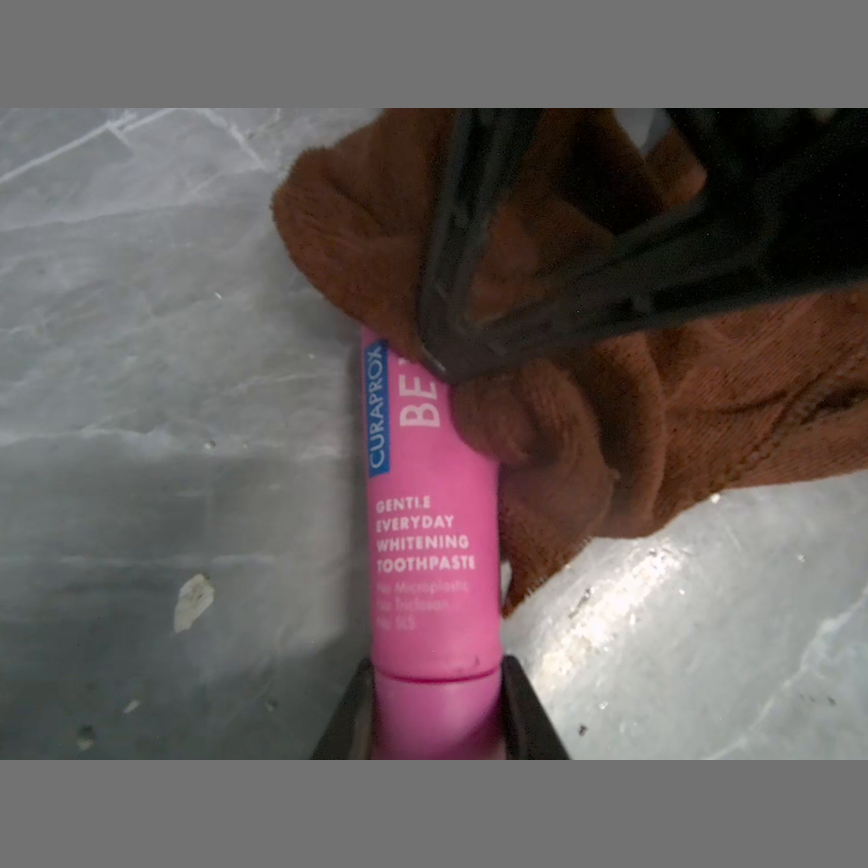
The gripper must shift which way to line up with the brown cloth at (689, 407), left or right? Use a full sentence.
With respect to the fingers, the brown cloth at (689, 407) is located on the right.
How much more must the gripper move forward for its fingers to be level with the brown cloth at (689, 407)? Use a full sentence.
Counting only the direction the gripper points, the brown cloth at (689, 407) is ahead of the jaw tips by 4.0 centimeters.
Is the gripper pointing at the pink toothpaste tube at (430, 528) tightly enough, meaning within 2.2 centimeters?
no
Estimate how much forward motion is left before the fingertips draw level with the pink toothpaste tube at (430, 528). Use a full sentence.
Along where the gripper points, the separation between its tips and the pink toothpaste tube at (430, 528) is 0.7 centimeters.
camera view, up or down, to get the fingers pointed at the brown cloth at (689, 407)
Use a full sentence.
To be aimed dead at the brown cloth at (689, 407), I should move in my camera view up.
